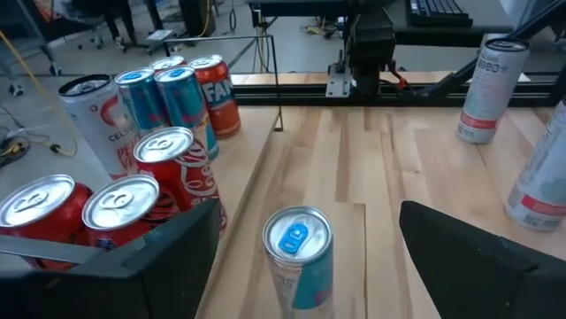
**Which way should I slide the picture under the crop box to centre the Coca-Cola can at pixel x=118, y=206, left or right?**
Right

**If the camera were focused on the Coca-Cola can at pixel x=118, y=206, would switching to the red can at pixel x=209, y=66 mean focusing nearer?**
No

